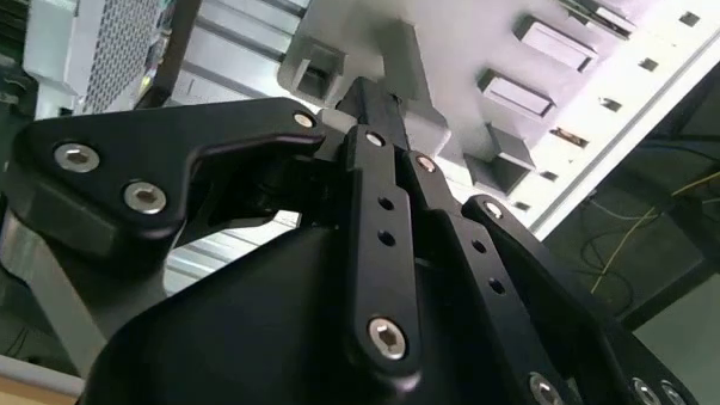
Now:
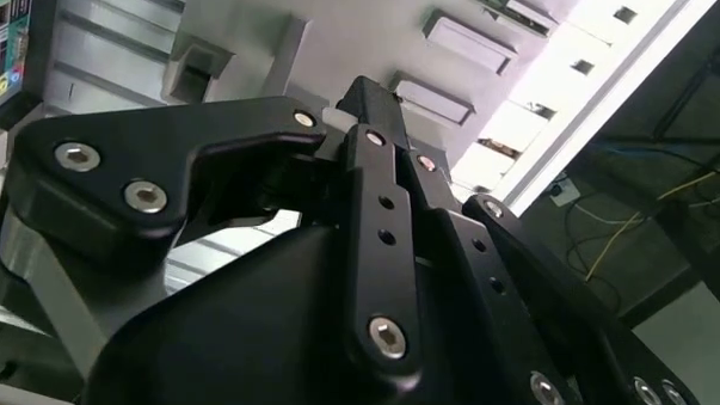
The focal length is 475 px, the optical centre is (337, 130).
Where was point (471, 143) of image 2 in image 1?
[544, 133]
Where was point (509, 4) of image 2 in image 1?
[598, 11]
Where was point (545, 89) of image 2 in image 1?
[614, 84]
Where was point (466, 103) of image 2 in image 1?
[547, 97]
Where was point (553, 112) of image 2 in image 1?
[619, 106]
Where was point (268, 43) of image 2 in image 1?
[377, 44]
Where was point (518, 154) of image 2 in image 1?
[585, 143]
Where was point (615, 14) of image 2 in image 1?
[680, 19]
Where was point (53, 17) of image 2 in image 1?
[192, 21]
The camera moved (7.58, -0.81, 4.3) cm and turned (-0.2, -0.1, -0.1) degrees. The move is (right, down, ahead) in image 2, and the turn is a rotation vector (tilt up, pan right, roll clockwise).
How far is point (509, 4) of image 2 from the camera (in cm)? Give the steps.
Match in image 1: (598, 11)
Lens distortion: small
With the camera's turn undone = (598, 11) rotated by (0.2, 0.1, 0.1) degrees = (600, 10)
Parallax in x = 600 - 509 = 91 px
Pixels from centre = 600 - 337 = 263 px
Depth = (focal length * move right - pixels from centre * move ahead) / parallax = (475 * 7.58 - 263 * 4.3) / 91 = (3600.5 - 1130.9) / 91 = 2469.6 / 91 = 27.1 cm
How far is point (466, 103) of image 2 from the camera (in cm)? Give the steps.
Match in image 1: (547, 97)
Lens distortion: small
With the camera's turn undone = (547, 97) rotated by (0.2, 0.1, 0.1) degrees = (548, 96)
Parallax in x = 548 - 466 = 82 px
Pixels from centre = 548 - 337 = 211 px
Depth = (focal length * move right - pixels from centre * move ahead) / parallax = (475 * 7.58 - 211 * 4.3) / 82 = (3600.5 - 907.3) / 82 = 2693.2 / 82 = 32.8 cm
